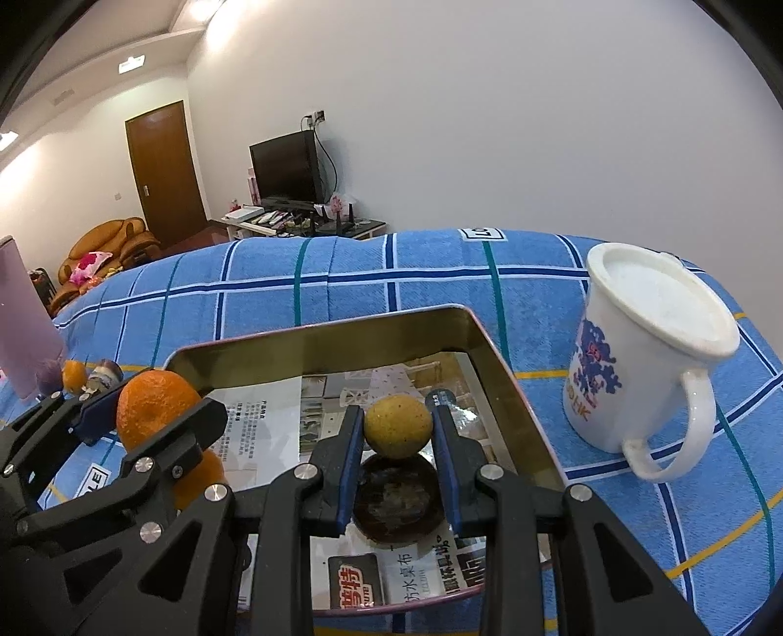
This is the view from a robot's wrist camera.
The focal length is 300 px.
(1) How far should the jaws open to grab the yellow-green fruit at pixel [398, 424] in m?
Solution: roughly 0.026m
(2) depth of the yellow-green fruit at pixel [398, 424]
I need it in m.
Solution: roughly 0.106m
